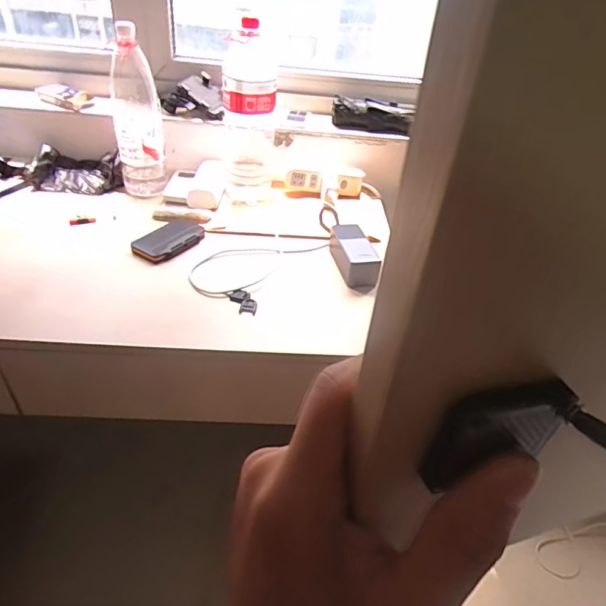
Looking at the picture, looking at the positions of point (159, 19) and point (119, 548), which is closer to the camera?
point (159, 19)

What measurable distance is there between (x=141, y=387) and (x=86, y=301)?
15.9 cm

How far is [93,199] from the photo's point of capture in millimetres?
979

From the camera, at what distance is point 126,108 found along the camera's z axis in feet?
2.935

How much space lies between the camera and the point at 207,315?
878 millimetres

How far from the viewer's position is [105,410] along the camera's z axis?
72.6cm

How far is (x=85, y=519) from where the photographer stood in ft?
3.933

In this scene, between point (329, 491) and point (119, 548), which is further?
point (119, 548)

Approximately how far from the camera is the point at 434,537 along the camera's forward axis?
12.7 centimetres

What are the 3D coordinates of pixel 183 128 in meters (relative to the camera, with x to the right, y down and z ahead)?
(-0.253, -0.369, 0.989)

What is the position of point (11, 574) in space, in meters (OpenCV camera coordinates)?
(-0.688, 0.640, 1.104)

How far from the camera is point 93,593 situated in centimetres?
115.2

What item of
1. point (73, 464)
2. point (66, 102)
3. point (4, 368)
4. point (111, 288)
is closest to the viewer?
point (4, 368)

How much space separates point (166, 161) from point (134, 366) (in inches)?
19.72

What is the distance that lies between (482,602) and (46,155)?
143.7cm

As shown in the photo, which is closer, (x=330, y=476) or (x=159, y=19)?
(x=330, y=476)

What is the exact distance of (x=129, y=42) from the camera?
867mm

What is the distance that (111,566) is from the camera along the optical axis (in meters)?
1.182

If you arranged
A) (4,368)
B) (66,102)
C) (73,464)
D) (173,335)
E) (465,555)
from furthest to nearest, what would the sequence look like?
(73,464)
(66,102)
(173,335)
(4,368)
(465,555)

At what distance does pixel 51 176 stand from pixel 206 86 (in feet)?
1.264

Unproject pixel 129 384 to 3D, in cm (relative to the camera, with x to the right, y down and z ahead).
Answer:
(-25.9, 12.1, 69.8)

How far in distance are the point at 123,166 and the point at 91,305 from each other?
36.7 cm

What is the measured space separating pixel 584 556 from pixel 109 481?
47.77 inches
